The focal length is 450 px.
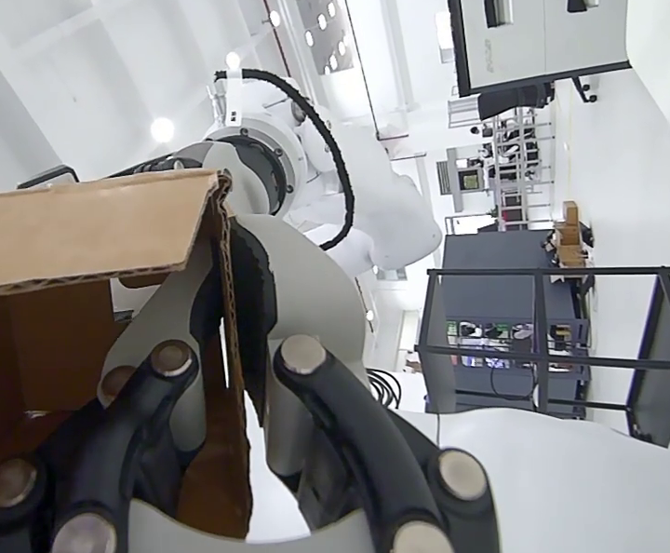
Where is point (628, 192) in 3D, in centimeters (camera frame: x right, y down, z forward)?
(215.2, -61.7, 355.3)

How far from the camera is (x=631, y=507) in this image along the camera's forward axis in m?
0.343

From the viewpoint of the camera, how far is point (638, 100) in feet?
10.402

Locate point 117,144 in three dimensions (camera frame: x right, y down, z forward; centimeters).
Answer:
(-247.3, -145.8, 465.1)

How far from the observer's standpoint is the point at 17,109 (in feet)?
12.478

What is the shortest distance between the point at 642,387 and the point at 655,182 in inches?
63.16

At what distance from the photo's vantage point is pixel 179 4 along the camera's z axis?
5.206m

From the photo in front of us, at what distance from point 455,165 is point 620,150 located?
12.020 ft

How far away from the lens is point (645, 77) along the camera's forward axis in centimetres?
50.0

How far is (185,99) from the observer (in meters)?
5.454

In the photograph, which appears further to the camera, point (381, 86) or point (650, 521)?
point (381, 86)

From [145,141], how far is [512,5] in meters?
5.039

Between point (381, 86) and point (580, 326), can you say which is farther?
point (381, 86)

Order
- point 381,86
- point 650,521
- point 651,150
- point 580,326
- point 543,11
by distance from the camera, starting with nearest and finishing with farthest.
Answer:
point 650,521, point 543,11, point 651,150, point 580,326, point 381,86

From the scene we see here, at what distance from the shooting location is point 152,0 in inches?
193.65

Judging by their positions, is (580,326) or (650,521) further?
(580,326)

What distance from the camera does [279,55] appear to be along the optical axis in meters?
7.053

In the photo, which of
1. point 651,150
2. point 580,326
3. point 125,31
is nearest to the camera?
point 651,150

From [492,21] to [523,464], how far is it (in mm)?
768

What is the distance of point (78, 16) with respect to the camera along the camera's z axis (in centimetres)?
412.9

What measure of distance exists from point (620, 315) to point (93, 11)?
598.9 centimetres

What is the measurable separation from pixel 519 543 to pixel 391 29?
25.905 feet

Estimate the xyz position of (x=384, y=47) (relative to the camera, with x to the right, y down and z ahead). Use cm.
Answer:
(77.1, -370.6, 726.0)
